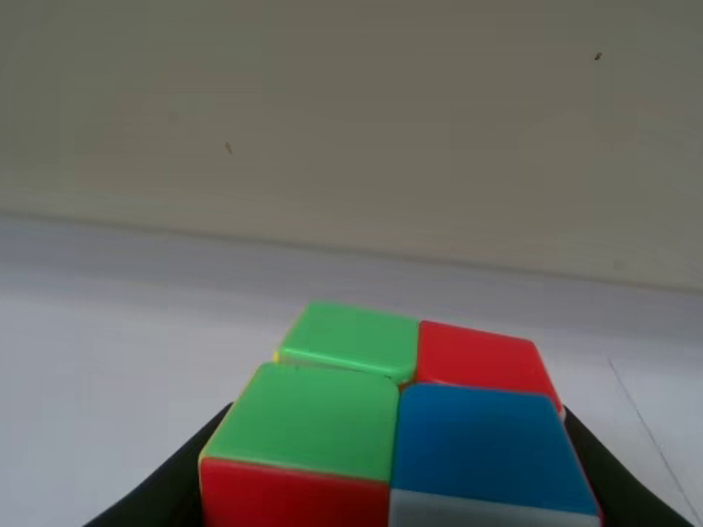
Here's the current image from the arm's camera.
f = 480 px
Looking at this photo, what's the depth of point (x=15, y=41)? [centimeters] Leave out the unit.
20.2
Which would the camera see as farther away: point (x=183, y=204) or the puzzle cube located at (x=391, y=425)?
point (x=183, y=204)
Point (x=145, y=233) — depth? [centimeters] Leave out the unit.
24.7
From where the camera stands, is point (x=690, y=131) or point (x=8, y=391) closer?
point (x=8, y=391)
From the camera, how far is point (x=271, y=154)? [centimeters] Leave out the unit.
22.5
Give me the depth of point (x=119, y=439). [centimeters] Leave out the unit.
13.8
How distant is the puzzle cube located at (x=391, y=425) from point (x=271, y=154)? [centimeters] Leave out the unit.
17.4
